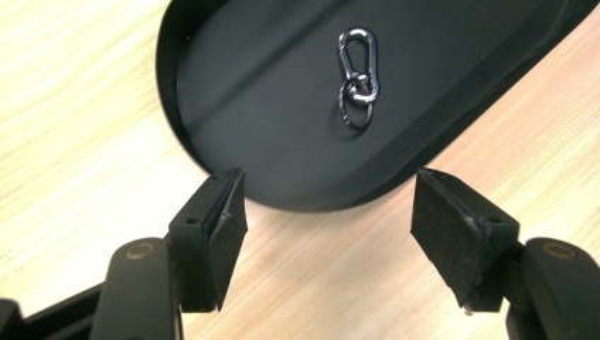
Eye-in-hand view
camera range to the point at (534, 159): 19.3 cm.
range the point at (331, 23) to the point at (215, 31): 7.1 cm.
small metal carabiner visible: Yes.
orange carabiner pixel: Not in view.
